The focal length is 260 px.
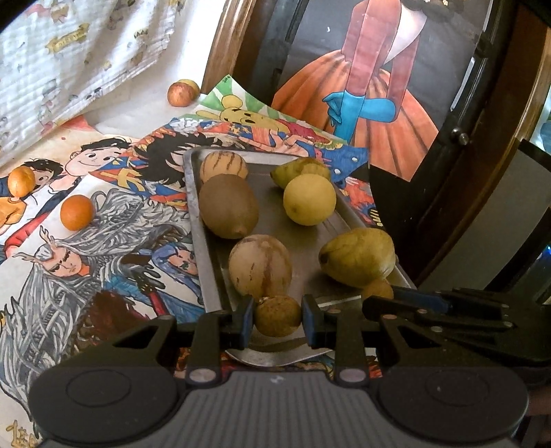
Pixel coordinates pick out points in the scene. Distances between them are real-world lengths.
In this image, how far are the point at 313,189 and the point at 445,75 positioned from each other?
0.839 m

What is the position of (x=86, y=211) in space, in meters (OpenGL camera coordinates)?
(-0.163, 0.023, -0.173)

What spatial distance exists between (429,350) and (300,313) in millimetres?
80

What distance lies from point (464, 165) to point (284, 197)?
87.1 cm

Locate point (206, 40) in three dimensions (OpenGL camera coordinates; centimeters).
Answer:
(-18.2, 50.7, -48.9)

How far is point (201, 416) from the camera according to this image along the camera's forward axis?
0.044 m

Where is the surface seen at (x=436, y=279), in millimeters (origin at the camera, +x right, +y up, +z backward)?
(574, -146, -784)

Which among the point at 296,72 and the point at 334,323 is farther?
the point at 296,72

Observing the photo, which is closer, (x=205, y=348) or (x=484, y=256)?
(x=205, y=348)

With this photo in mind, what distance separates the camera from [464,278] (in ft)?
2.201

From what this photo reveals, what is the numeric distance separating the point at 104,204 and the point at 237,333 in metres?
0.200

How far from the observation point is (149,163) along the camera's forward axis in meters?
0.287

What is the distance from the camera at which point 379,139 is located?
813 millimetres

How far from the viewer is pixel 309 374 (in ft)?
0.199

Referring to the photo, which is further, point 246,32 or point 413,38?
point 413,38

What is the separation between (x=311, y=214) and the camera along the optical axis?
260mm

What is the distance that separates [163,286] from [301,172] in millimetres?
201

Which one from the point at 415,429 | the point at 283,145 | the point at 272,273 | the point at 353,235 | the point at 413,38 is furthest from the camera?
the point at 413,38

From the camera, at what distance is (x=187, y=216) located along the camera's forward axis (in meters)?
0.236

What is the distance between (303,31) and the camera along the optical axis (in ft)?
2.015

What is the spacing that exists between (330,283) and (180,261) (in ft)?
0.433

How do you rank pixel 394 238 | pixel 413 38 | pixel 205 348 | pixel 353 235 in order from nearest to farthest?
1. pixel 205 348
2. pixel 353 235
3. pixel 413 38
4. pixel 394 238

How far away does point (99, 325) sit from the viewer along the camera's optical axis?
4.80 inches
